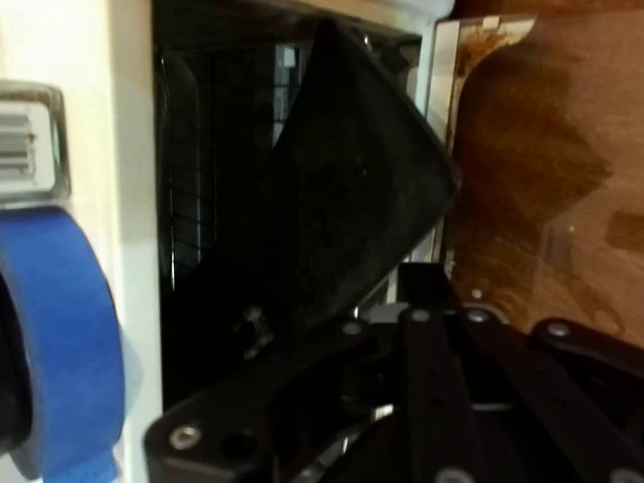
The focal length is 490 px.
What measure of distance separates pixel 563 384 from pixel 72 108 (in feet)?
0.562

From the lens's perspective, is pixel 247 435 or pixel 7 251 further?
pixel 7 251

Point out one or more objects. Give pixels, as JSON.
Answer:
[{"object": "wire rack", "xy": [188, 222]}]

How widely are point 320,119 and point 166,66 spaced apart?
0.195m

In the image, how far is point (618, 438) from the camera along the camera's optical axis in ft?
0.248

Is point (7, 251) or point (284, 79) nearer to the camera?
point (7, 251)

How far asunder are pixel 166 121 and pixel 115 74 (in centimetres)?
27.0

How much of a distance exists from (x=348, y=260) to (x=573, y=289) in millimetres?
119

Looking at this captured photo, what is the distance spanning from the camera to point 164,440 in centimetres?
8.4

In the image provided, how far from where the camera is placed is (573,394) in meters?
0.090

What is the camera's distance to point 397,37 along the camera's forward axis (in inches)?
10.23

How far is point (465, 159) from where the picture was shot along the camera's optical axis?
0.287 meters

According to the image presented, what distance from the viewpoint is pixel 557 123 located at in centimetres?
25.0

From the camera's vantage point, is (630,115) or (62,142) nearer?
(62,142)

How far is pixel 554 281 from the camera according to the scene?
0.262 metres

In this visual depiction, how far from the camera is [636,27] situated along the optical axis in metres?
0.221

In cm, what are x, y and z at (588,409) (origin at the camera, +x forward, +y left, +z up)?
(8.6, -4.7, -3.0)

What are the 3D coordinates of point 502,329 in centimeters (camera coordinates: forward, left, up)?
(12.2, -4.5, -2.2)
